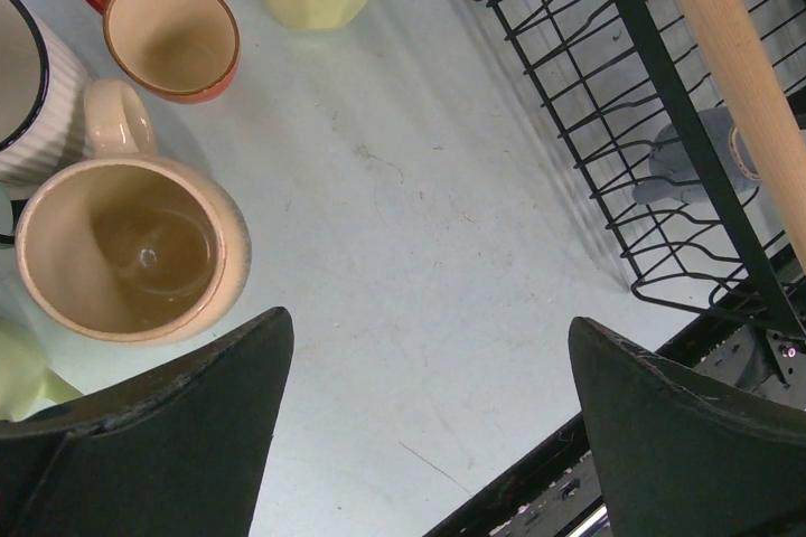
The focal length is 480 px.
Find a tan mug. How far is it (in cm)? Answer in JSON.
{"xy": [132, 239], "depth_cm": 29.1}
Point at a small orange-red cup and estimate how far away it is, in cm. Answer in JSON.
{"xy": [171, 38], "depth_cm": 28.7}
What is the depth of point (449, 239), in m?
0.360
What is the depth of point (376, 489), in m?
0.349
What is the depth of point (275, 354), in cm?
13.5
